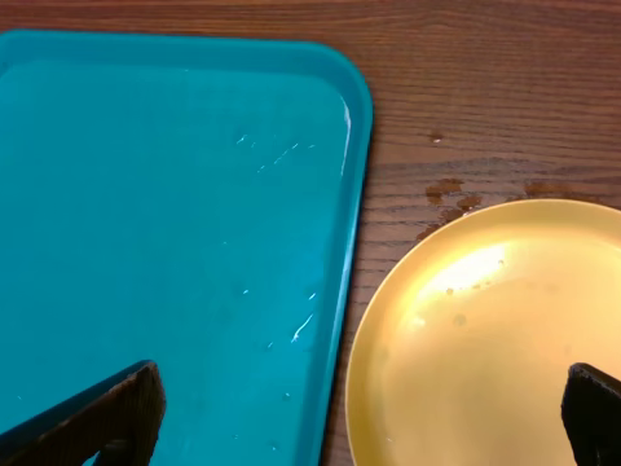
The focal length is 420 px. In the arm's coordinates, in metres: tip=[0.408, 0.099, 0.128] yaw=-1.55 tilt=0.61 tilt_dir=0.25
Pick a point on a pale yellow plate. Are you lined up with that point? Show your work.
Pale yellow plate: pixel (559, 338)
Going straight down, the gripper lands at: (399, 339)
Offset right in the image ≈ 0.080 m
Offset up in the image ≈ 0.001 m
Image right, in the arm's axes = (cos(yaw), sin(yaw)) = (cos(-1.55), sin(-1.55)) = (0.021, -1.000)
Image up, in the arm's axes = (-sin(yaw), cos(yaw)) = (1.000, 0.021)
Move = offset right × image right + offset up × image up = 0.080 × (0.021, -1.000) + 0.001 × (1.000, 0.021) = (0.003, -0.080) m
Goal = tip + move = (0.408, 0.099) + (0.003, -0.080) = (0.411, 0.019) m
Length of the move = √(0.003² + (-0.080)²) = 0.080 m
Lined up (within 0.02 m)? 0.080 ≥ 0.02, so no
